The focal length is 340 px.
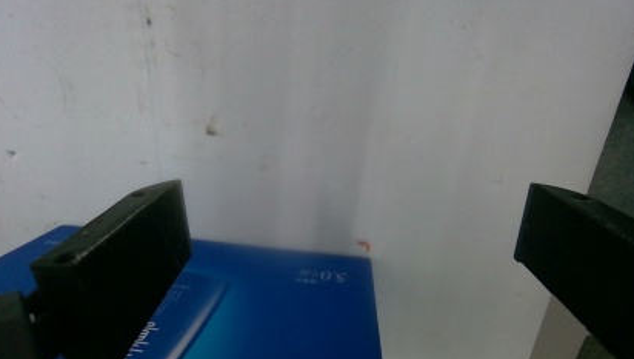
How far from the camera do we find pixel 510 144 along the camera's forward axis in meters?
0.216

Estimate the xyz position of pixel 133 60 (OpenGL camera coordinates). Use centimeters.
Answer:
(-11.9, 7.7, -21.6)

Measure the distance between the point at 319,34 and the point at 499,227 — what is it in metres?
0.181

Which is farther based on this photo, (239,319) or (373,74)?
(373,74)

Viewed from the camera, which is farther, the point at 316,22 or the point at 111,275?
the point at 316,22

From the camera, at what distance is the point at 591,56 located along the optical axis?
0.195 metres

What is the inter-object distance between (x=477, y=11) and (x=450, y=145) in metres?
0.080

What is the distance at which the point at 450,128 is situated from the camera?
21.6 centimetres

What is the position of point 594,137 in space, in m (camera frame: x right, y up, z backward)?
(0.178, 0.027, -0.211)

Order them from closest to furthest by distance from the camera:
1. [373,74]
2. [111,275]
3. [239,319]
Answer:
1. [111,275]
2. [239,319]
3. [373,74]

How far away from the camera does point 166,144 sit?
0.764ft

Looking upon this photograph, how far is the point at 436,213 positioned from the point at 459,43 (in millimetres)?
112

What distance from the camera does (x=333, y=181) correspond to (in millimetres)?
234

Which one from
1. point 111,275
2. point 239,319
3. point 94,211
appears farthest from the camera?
point 94,211

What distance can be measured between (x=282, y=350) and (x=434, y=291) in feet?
0.468

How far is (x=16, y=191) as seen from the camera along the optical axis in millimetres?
255

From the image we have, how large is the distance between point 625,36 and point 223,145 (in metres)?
0.252

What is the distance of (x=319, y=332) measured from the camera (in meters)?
0.181

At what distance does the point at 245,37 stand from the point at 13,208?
9.00 inches

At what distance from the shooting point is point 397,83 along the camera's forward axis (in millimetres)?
209

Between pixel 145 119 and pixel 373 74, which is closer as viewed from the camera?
pixel 373 74

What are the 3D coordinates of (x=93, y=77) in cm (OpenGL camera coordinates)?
(-14.9, 6.7, -22.1)

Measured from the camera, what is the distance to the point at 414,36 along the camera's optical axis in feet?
0.651
